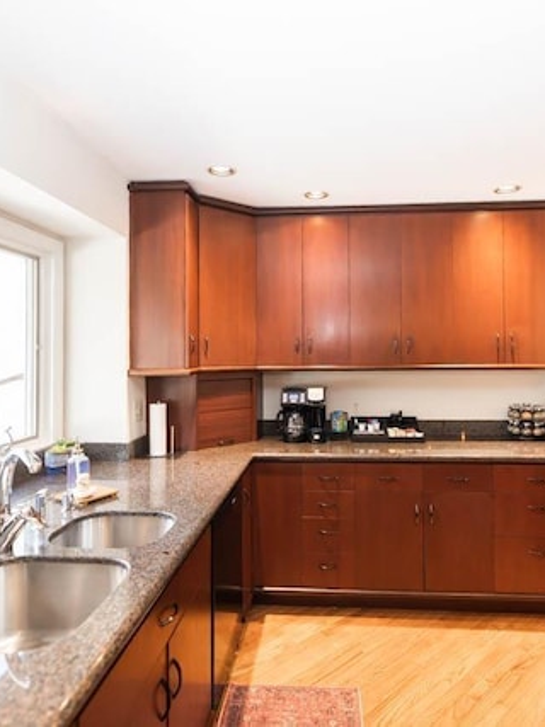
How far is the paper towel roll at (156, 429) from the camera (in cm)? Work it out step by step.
Endpoints: (158, 401), (158, 457)
True span ≈ 31.9 cm
Apparent span = 457 - 401 = 56 px
Focal length ≈ 500 px
Distance from the camera = focal length * true span / apparent span = 500 * 31.9 / 56 = 284.8 cm
